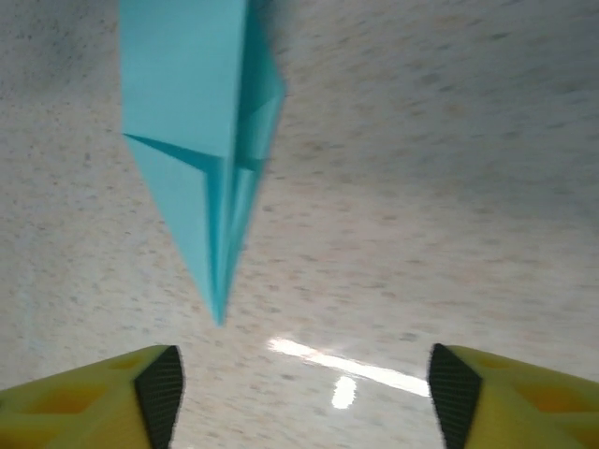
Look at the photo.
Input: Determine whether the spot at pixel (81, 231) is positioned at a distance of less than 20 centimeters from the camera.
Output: no
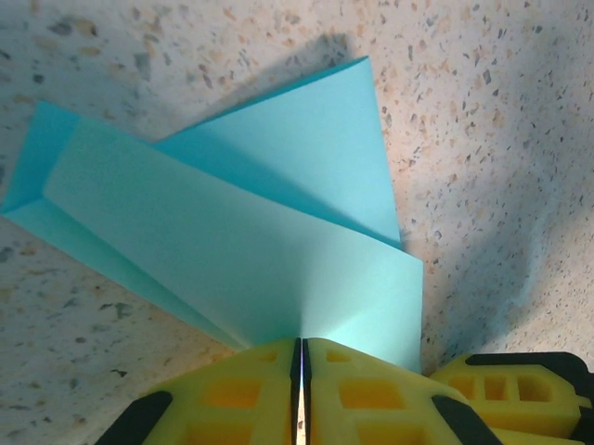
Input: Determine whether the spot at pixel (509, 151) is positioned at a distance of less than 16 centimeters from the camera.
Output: yes
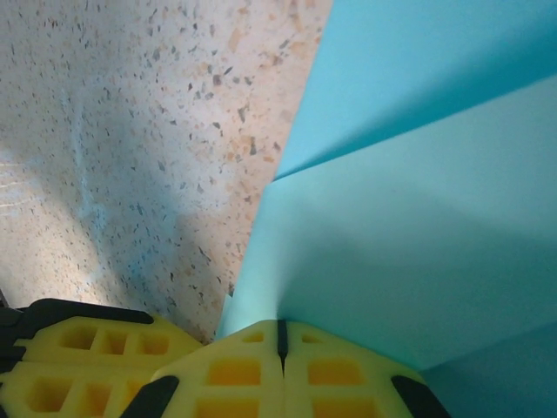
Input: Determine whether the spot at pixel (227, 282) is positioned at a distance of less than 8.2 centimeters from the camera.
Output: no
